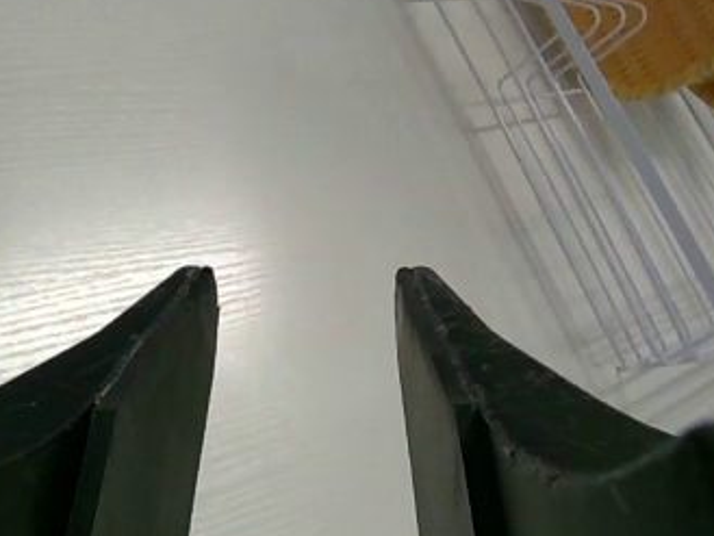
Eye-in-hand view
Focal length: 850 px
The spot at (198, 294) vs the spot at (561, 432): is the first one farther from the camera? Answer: Yes.
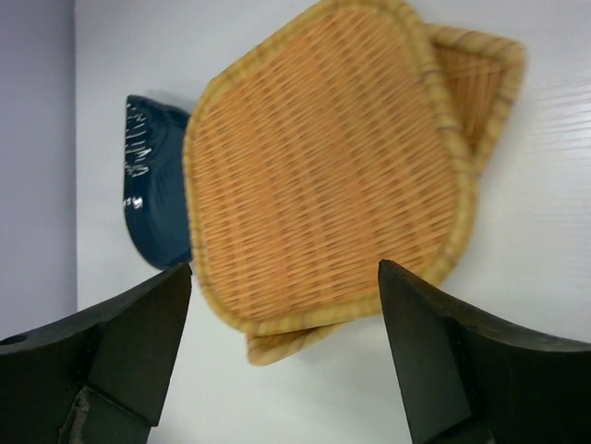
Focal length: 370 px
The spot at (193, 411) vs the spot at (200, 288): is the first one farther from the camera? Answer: Yes.
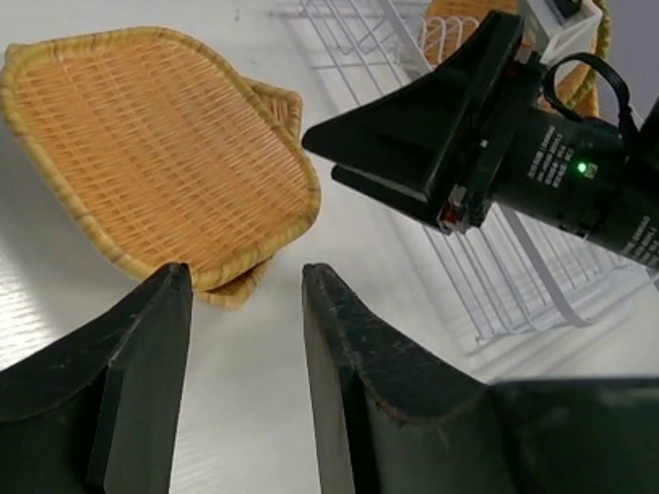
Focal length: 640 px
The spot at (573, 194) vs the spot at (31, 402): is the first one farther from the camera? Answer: Yes.
